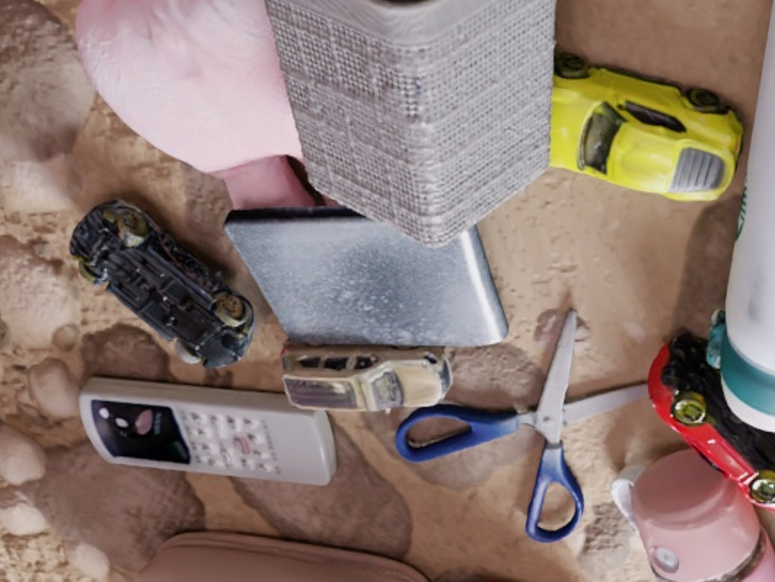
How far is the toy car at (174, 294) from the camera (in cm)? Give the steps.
Edge pixels: (81, 219), (246, 353)
Physical size across the view ~ 11.0 cm
Size in pixels = sqrt((246 - 81)**2 + (353 - 219)**2) = 213 px
Focal length ~ 1340 px
Depth = focal length * physical size / size in pixels = 1340 * 11.0 / 213 = 69.2 cm
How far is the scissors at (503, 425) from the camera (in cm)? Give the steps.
Edge pixels: (639, 382), (539, 542)
Physical size across the view ~ 10.2 cm
Size in pixels = sqrt((639 - 539)**2 + (542 - 382)**2) = 189 px
Depth = focal length * physical size / size in pixels = 1340 * 10.2 / 189 = 72.3 cm
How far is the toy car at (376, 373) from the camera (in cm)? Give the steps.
Edge pixels: (282, 376), (452, 381)
Physical size across the view ~ 9.0 cm
Size in pixels = sqrt((452 - 282)**2 + (381 - 376)**2) = 170 px
Depth = focal length * physical size / size in pixels = 1340 * 9.0 / 170 = 70.9 cm
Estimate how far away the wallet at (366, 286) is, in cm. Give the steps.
Edge pixels: (249, 272), (493, 277)
Physical size across the view ~ 11.9 cm
Size in pixels = sqrt((493 - 249)**2 + (277 - 272)**2) = 244 px
Depth = focal length * physical size / size in pixels = 1340 * 11.9 / 244 = 65.4 cm
